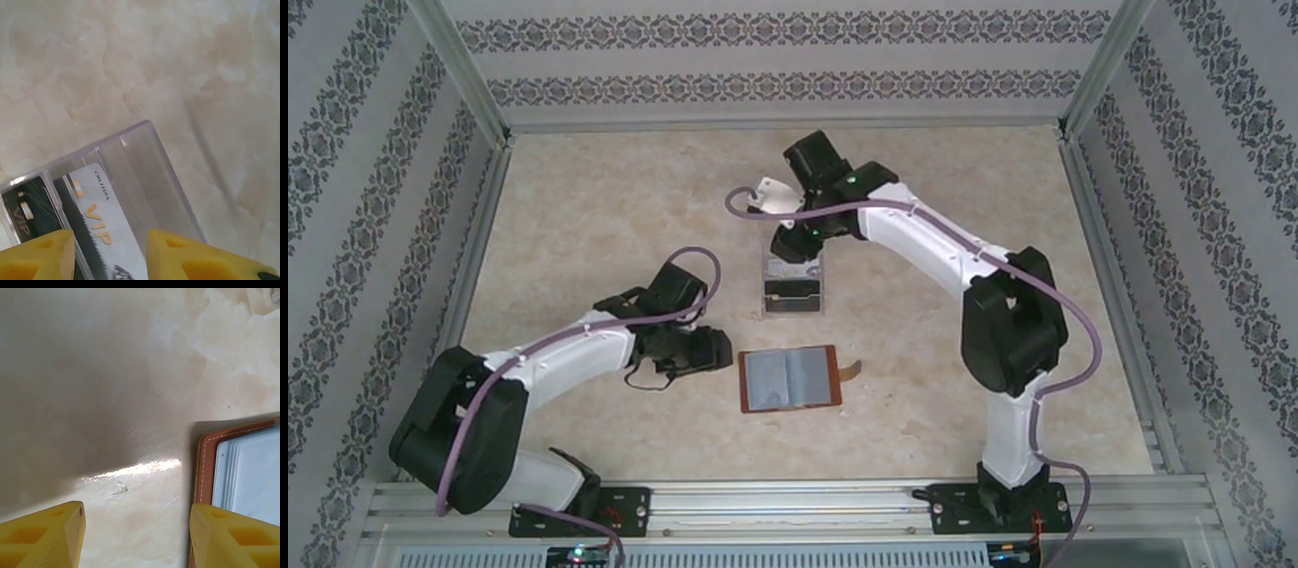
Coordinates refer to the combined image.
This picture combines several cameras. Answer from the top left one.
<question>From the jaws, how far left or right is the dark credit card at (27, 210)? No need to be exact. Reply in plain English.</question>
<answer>Centering the tool tip on the dark credit card at (27, 210) calls for a sideways translation of 5 centimeters to the left.</answer>
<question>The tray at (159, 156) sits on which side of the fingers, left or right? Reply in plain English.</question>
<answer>From the hand's current position, the tray at (159, 156) is to the right.</answer>
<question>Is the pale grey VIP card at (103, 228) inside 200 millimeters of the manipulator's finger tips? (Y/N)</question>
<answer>Y</answer>
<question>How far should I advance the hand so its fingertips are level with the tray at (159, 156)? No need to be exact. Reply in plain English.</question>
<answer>In the gripper's forward direction, the gap from the tips to the tray at (159, 156) measures 12 centimeters.</answer>
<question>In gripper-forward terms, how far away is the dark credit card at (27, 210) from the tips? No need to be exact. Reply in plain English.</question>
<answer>The fingertips would draw level with the dark credit card at (27, 210) after a forward move of 8 centimeters.</answer>
